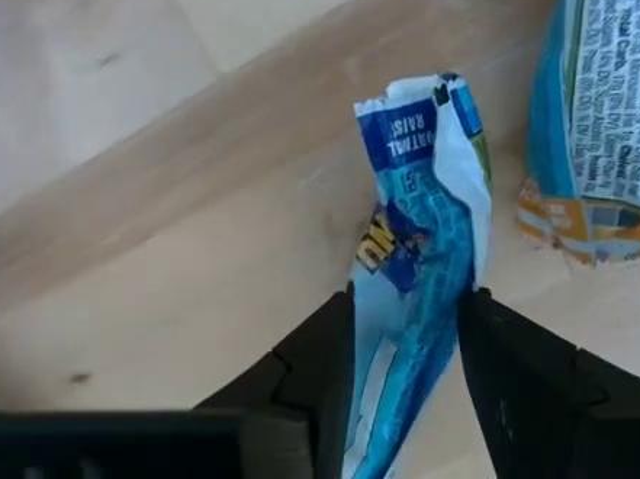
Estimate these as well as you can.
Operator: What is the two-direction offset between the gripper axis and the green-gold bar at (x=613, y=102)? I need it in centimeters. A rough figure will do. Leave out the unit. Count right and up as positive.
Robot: [+4, +5]
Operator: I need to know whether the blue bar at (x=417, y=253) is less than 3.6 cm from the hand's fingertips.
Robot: Yes
